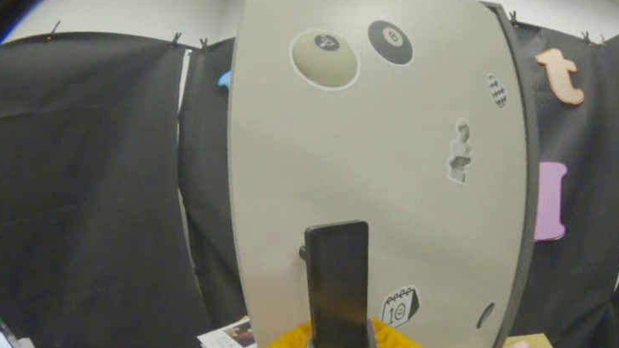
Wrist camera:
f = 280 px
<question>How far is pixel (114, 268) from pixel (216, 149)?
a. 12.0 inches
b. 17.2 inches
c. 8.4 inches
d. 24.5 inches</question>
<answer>d</answer>
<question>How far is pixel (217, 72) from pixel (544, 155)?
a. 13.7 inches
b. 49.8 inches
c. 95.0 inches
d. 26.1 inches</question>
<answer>b</answer>
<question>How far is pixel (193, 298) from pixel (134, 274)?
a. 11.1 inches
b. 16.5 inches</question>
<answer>a</answer>
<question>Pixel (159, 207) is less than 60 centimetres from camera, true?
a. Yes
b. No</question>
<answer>b</answer>
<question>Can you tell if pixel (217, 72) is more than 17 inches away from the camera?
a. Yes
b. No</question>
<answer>a</answer>
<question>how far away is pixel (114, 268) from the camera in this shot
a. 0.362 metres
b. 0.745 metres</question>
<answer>b</answer>
